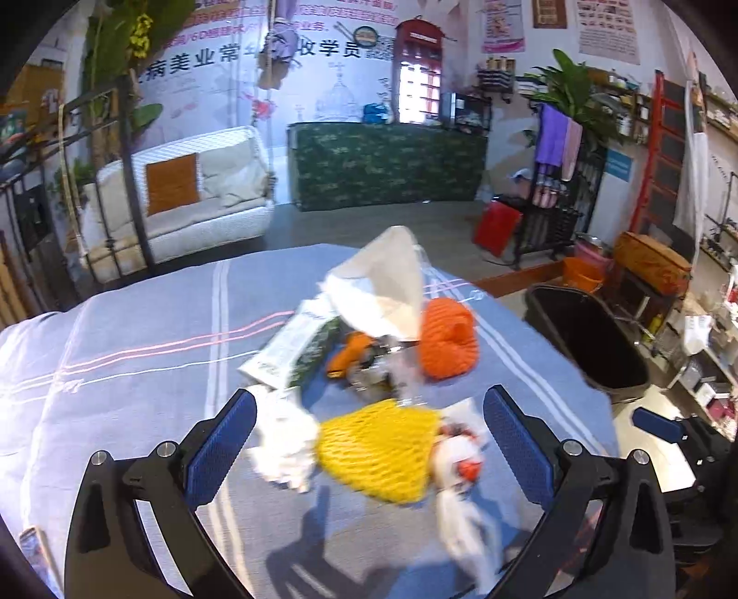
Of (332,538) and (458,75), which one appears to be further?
(458,75)

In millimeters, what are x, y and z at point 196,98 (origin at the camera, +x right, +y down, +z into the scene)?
(-1421, -1725, 1482)

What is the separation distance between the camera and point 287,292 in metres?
0.370

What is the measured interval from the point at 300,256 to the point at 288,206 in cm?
209.8

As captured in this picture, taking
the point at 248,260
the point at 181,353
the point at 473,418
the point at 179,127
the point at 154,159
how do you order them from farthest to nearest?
the point at 179,127 > the point at 154,159 > the point at 248,260 > the point at 181,353 > the point at 473,418

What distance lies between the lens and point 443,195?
2.521 m

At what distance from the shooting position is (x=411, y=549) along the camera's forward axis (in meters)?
0.130

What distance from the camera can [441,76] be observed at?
209.6cm

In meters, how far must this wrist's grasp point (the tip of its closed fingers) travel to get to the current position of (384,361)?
0.106

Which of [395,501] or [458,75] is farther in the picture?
[458,75]

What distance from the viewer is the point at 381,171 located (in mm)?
2161

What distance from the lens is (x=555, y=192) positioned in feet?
4.325

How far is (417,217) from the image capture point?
6.899ft

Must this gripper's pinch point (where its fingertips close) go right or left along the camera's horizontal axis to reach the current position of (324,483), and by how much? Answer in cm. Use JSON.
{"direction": "left", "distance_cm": 3.3}

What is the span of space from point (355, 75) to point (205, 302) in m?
2.636

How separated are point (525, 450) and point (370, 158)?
2369 mm

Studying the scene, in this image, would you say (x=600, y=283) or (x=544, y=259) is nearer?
(x=600, y=283)

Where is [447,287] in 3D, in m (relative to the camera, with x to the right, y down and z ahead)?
(0.108, -0.031, 0.387)

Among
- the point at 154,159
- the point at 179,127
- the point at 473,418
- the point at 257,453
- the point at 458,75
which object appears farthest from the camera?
the point at 458,75

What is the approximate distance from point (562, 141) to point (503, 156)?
140.1 cm

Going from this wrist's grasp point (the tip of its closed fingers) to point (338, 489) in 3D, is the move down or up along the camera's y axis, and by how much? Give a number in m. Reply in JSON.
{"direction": "down", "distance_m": 0.094}

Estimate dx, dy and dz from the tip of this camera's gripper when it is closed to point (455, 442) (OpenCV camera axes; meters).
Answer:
(0.057, 0.053, 0.037)

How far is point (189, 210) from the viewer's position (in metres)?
1.186

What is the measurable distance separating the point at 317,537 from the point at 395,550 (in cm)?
5.2

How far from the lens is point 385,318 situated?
31.4 centimetres

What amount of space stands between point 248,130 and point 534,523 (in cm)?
196.4

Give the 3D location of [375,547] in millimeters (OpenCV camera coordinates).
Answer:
(3, 152, 133)
